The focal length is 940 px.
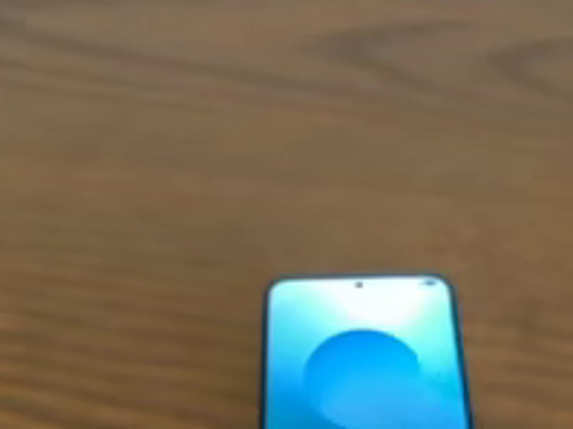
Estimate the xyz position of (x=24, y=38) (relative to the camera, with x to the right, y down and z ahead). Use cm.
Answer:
(-13.3, -9.0, 51.1)

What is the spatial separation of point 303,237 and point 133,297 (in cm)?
7.5

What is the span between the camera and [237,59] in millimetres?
499

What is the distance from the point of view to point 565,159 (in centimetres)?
44.0

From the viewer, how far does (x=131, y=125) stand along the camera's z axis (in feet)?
1.510

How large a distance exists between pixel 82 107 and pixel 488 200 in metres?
0.200

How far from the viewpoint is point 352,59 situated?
19.64 inches

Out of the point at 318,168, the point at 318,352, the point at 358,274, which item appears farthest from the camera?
the point at 318,168

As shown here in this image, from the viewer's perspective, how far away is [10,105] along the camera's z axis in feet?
1.547

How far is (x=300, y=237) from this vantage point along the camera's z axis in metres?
0.404

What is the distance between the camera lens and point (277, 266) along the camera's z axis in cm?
39.3

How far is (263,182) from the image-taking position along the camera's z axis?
0.430m

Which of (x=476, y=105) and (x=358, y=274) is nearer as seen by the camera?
(x=358, y=274)

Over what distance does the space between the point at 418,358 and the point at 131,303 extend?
0.385 feet

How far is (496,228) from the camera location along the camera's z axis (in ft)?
1.335

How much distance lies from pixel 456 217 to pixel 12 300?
188mm

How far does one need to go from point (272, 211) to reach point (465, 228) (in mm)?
85

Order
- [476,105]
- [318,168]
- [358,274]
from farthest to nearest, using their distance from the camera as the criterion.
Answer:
1. [476,105]
2. [318,168]
3. [358,274]

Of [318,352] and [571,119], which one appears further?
[571,119]

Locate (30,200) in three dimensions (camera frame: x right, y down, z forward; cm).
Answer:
(-11.0, -0.5, 42.5)

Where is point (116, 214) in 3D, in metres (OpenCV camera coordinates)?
(-0.072, 0.001, 0.416)

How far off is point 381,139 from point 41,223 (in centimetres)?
15.9
